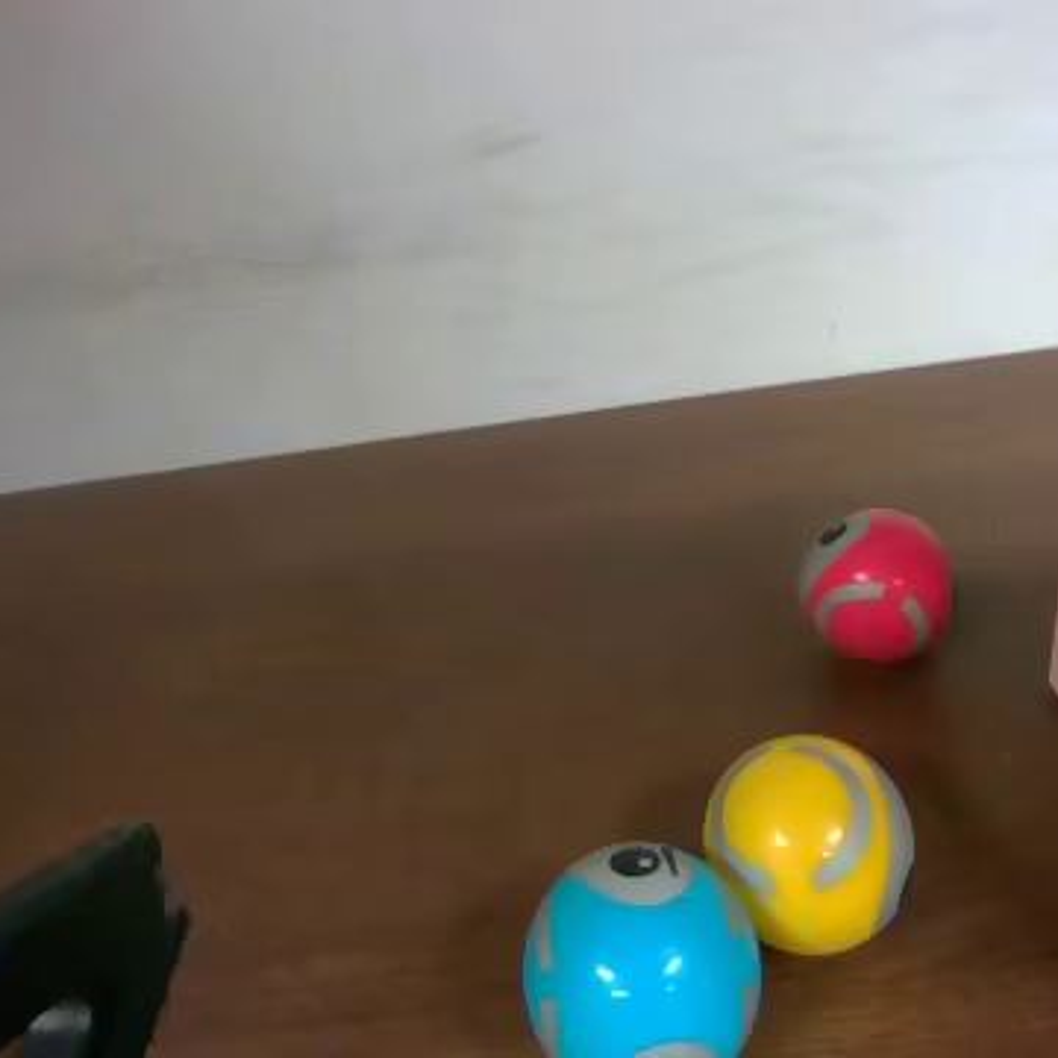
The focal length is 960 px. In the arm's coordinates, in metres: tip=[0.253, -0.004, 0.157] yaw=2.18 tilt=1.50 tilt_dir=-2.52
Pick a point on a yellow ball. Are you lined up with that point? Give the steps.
Yellow ball: pixel (806, 812)
Where the gripper would land if lowered vertically: below the image
Offset right in the image ≈ 0.031 m
Offset up in the image ≈ 0.114 m
Image right, in the arm's axes = (cos(yaw), sin(yaw)) = (cos(2.18), sin(2.18)) = (-0.572, 0.820)
Image up, in the arm's axes = (-sin(yaw), cos(yaw)) = (-0.820, -0.572)
Move = offset right × image right + offset up × image up = 0.031 × (-0.572, 0.820) + 0.114 × (-0.820, -0.572) = (-0.111, -0.040) m
Target = tip + move = (0.253, -0.004) + (-0.111, -0.040) = (0.142, -0.044) m
Distance to move = √((-0.111)² + (-0.040)²) = 0.118 m
Lined up (within 0.02 m)? 0.118 ≥ 0.02, so no
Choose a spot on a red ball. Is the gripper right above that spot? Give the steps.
Red ball: pixel (874, 577)
Where the gripper would land if lowered vertically: below the image
Offset right in the image ≈ 0.071 m
Offset up in the image ≈ 0.228 m
Image right, in the arm's axes = (cos(yaw), sin(yaw)) = (cos(2.18), sin(2.18)) = (-0.572, 0.820)
Image up, in the arm's axes = (-sin(yaw), cos(yaw)) = (-0.820, -0.572)
Move = offset right × image right + offset up × image up = 0.071 × (-0.572, 0.820) + 0.228 × (-0.820, -0.572) = (-0.228, -0.072) m
Target = tip + move = (0.253, -0.004) + (-0.228, -0.072) = (0.025, -0.076) m
Distance to move = √((-0.228)² + (-0.072)²) = 0.239 m
Lined up (within 0.02 m)? 0.239 ≥ 0.02, so no
